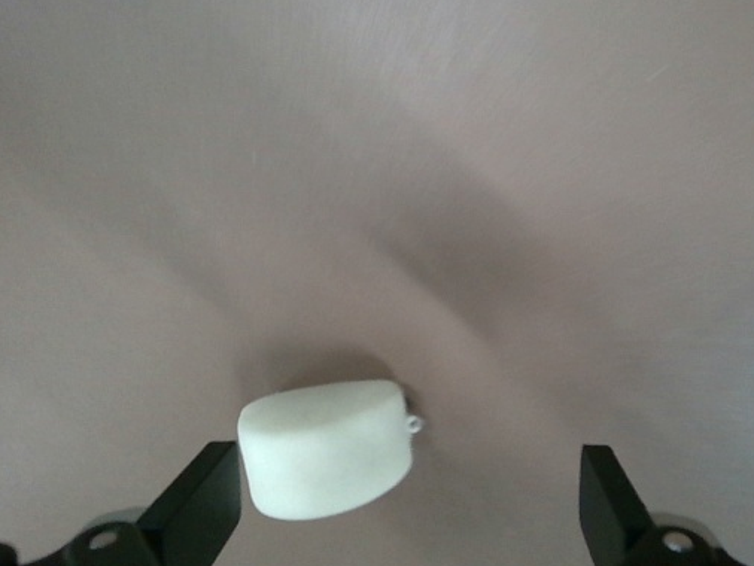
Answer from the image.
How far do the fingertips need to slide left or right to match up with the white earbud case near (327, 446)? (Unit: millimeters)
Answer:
That's 30 millimeters to the left.
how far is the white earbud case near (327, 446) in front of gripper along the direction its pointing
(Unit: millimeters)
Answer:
Close to 29 millimeters.
